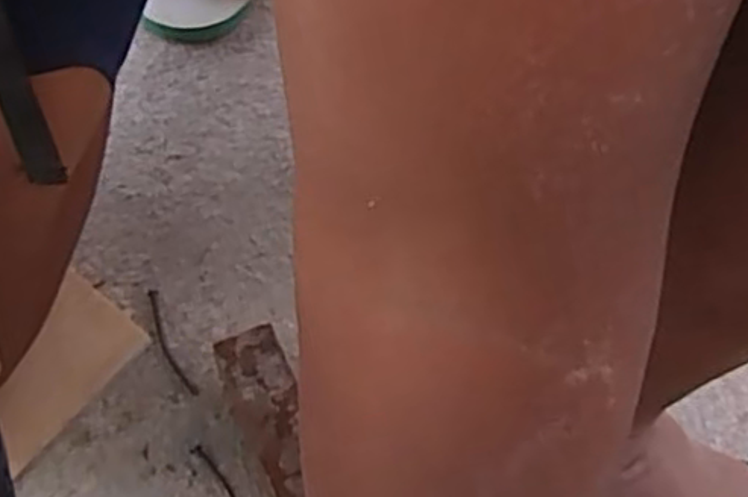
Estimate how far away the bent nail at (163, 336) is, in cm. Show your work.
Opposite edges: (148, 290), (192, 396)
Actual span ≈ 7.3 cm
Apparent span = √((192 - 148)² + (396 - 290)²) = 115 px
Focal length ≈ 910 px
Depth = focal length × actual span / apparent span = 910 × 7.3 / 115 = 57.8 cm
